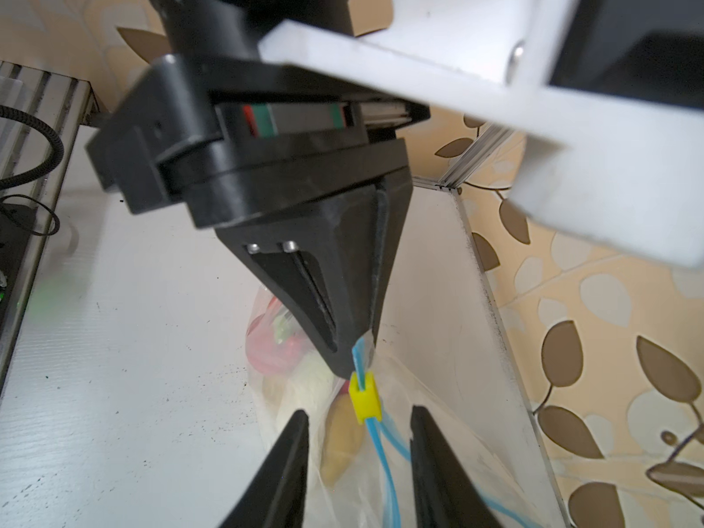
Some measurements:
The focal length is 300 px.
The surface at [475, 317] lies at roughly 581 millimeters from the camera.
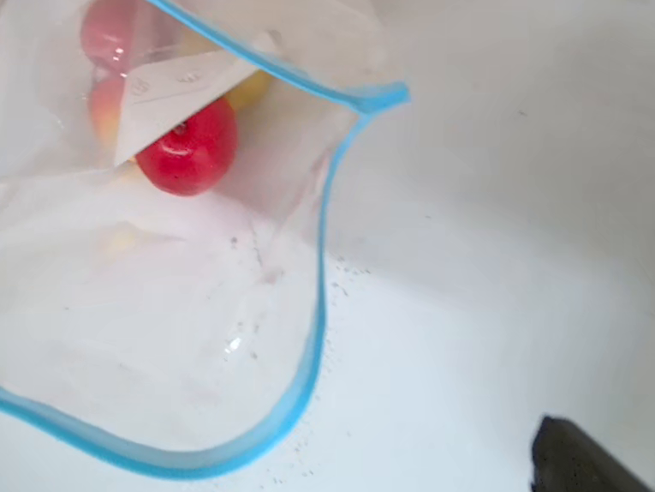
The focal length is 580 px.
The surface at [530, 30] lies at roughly 334 millimeters from the camera.
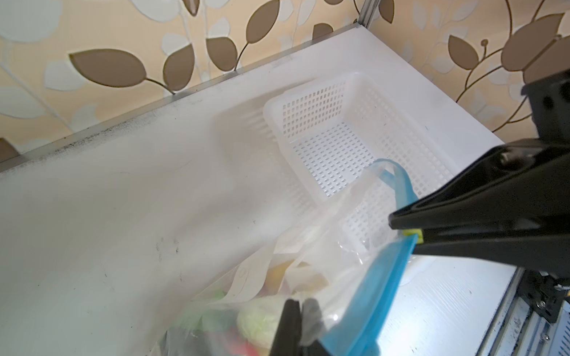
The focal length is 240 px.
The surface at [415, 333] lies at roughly 382 millimeters from the camera.
